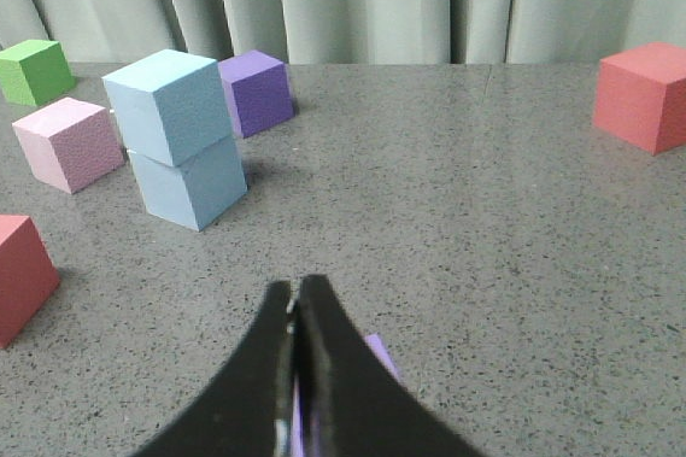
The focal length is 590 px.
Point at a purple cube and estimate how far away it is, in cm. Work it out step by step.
Position in the image: (256, 85)
Opposite edges: (248, 52), (265, 128)
Size in pixels = √((265 - 248)² + (128 - 52)²) = 78 px
Actual size ≈ 7.9 cm
Depth = focal length · actual size / size in pixels = 590 · 7.9 / 78 = 59.8 cm
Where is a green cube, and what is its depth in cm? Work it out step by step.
Position in the image: (30, 69)
Opposite edges: (0, 87), (65, 59)
Size in pixels = √((65 - 0)² + (87 - 59)²) = 71 px
Actual size ≈ 8.5 cm
Depth = focal length · actual size / size in pixels = 590 · 8.5 / 71 = 70.6 cm
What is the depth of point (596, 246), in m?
0.382
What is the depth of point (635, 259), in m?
0.367
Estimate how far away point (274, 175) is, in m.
0.511
